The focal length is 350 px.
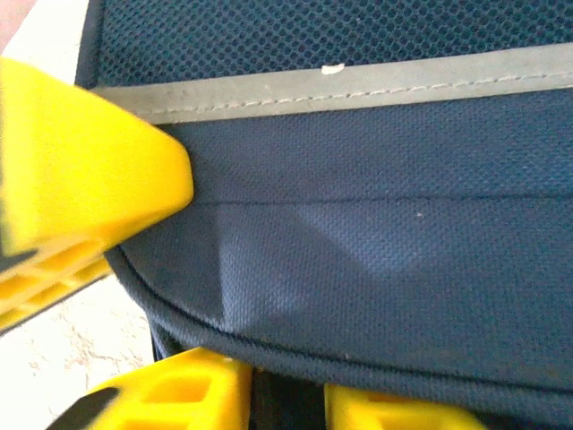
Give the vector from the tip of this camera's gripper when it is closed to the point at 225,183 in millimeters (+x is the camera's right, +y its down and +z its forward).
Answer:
(-18, -46, 4)

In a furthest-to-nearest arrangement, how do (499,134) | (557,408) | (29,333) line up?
(29,333) → (499,134) → (557,408)

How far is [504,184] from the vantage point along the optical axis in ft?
0.263

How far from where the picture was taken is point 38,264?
63mm

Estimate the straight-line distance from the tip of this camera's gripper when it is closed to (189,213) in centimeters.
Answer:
4.6

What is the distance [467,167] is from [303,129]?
0.137 ft

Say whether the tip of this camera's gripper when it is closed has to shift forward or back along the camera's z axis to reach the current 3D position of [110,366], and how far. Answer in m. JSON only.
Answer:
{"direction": "forward", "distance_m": 0.130}

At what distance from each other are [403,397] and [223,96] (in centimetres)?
8.8

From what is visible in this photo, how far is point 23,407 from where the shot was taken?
242 millimetres

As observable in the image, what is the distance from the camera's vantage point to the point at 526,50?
82mm

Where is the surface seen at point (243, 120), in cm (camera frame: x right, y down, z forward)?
(-1.2, -2.8, 10.1)

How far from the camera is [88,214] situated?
6.1 cm

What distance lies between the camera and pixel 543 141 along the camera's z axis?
8.0cm

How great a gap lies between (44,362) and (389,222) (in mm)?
273

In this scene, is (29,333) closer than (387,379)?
No

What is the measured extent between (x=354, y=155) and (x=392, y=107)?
0.016m

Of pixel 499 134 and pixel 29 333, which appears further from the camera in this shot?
pixel 29 333

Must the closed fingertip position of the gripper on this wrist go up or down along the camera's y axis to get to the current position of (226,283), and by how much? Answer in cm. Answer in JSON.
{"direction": "up", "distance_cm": 2.0}

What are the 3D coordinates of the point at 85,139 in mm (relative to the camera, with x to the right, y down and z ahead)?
(-37, -14, 64)

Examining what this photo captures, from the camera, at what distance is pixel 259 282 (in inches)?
3.33

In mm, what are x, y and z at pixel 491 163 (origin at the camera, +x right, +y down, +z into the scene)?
(48, -13, 82)

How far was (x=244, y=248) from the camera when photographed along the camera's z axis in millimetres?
90

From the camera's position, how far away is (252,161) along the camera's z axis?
0.097 metres

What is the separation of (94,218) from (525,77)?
9.8cm

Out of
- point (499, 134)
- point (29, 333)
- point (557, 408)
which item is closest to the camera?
point (557, 408)

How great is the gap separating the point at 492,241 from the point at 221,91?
0.081m

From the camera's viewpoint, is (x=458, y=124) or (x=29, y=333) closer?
(x=458, y=124)
